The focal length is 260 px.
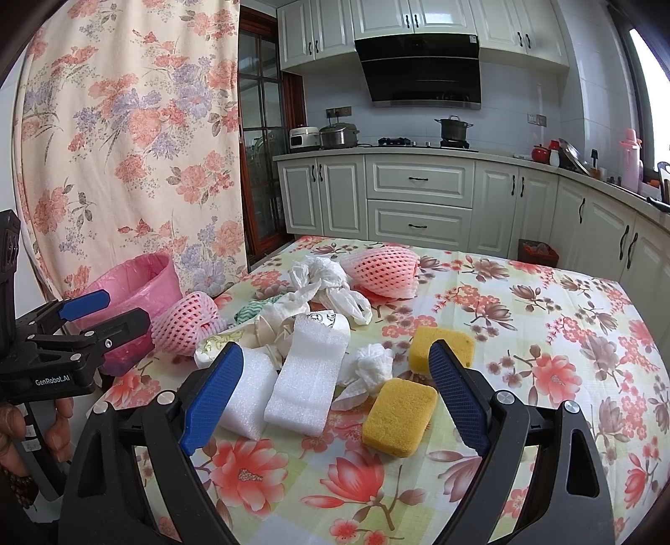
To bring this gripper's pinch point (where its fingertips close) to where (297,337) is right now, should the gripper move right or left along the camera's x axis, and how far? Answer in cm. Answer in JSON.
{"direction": "left", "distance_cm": 3.8}

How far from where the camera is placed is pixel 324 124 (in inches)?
85.34

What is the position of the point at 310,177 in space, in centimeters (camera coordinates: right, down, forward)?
(-20.4, -76.7, 189.5)

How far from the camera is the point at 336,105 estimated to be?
6.619ft

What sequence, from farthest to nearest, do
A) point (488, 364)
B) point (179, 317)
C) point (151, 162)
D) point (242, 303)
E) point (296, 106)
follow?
point (296, 106)
point (151, 162)
point (242, 303)
point (179, 317)
point (488, 364)

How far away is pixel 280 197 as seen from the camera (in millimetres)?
2285

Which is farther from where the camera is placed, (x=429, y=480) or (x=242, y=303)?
(x=242, y=303)

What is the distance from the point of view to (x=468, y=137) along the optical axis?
1651 millimetres

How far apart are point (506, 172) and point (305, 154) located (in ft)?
4.70

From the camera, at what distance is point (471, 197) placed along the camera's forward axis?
1.44 meters

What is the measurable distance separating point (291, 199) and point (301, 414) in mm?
2049

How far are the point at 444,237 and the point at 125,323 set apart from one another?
70.34 inches

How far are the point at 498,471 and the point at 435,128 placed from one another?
225.1 centimetres

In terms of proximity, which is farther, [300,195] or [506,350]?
[300,195]

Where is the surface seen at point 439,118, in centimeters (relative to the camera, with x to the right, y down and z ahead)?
(83.2, -128.9, 168.7)

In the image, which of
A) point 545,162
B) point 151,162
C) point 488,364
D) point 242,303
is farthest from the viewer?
point 545,162

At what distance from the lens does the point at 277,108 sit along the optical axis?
2061mm

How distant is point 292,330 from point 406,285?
0.17 meters

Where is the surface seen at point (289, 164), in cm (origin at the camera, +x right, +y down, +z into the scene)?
(-37.6, -90.1, 191.3)

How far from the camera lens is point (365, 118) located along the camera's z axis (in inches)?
77.54

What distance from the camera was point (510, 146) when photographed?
4.965ft

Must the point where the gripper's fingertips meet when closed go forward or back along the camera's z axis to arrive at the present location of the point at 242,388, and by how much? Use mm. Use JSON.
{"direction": "forward", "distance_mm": 66}

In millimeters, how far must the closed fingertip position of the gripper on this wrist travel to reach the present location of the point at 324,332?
105

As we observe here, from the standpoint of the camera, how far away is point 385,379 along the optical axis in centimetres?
21.9

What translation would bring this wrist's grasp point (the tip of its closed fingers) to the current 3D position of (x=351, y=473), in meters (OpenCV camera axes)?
(0.011, 0.125, 0.038)

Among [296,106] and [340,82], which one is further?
[296,106]

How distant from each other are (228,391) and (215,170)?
76.7 centimetres
